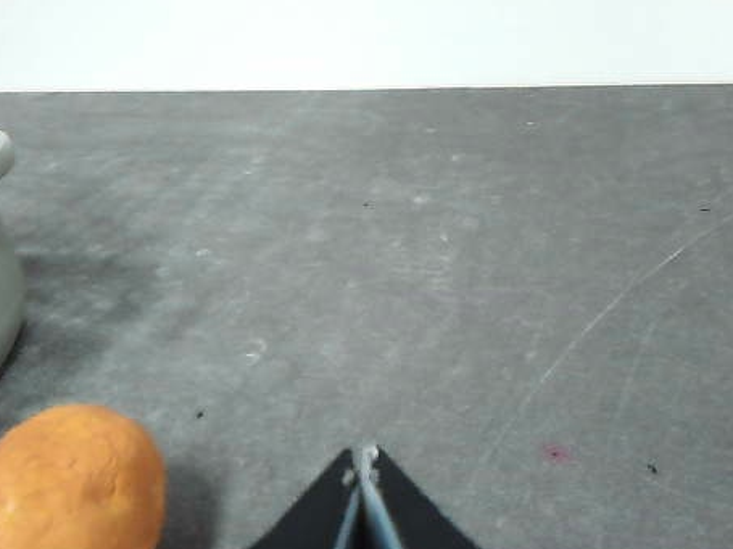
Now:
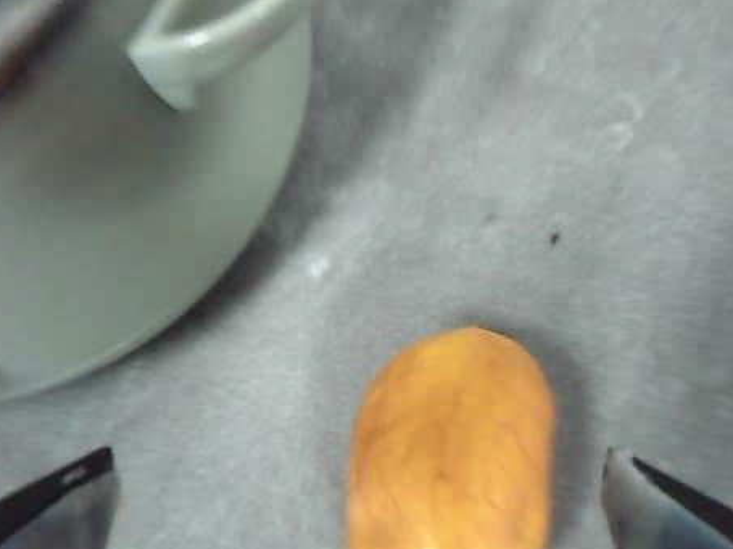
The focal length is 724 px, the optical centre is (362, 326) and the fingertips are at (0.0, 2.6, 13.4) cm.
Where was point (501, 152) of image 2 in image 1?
[165, 373]
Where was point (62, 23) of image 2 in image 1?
out of view
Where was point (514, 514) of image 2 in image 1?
[95, 478]
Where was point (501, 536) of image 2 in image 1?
[80, 491]
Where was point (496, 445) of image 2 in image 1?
[88, 442]
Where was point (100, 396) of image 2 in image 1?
out of view
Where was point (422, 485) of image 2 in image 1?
[15, 464]
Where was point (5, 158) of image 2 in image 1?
out of view
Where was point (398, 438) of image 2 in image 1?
[5, 447]
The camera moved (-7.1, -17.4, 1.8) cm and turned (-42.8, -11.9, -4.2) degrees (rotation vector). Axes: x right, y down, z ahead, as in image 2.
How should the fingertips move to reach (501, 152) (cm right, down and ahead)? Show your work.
In image 1: (165, 373)
Lens distortion: small
With the camera's turn undone = (165, 373) rotated by (42.8, 11.9, 4.2) degrees = (315, -267)
Shift in y = -267 - 152 = -419 px
Pixels from centre = -267 - 326 = -593 px
Depth = (focal length * move down - pixels from centre * move ahead) / shift = (724 * (-17.4) - (-593) * 1.8) / (-419) = (-12597.6 - (-1067.4)) / (-419) = -11530.2 / (-419) = 27.5 cm
Right of the camera = (x - centre x) * depth / focal length = (501 - 362) * 27.5 / 724 = 5.3 cm
Down from the camera = (y - centre y) * depth / focal length = (152 - 326) * 27.5 / 724 = -6.6 cm
Offset = (right, down, depth) - fingertips = (5.3, -6.6, 27.5) - (0.0, 2.6, 13.4) = (5.3, -9.2, 14.1) cm
If I closed now, would that point be between the fingertips? no
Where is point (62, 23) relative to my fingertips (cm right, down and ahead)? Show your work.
In image 1: out of view, so can't triangulate
Estimated depth: about 15.1 cm
Right of the camera = (x - centre x) * depth / focal length = (62 - 362) * 15.1 / 724 = -6.3 cm
Down from the camera = (y - centre y) * depth / focal length = (23 - 326) * 15.1 / 724 = -6.3 cm
Offset = (right, down, depth) - fingertips = (-6.3, -6.3, 15.1) - (0.0, 2.6, 13.4) = (-6.3, -8.9, 1.7) cm
If I closed now, would that point be between the fingertips? no
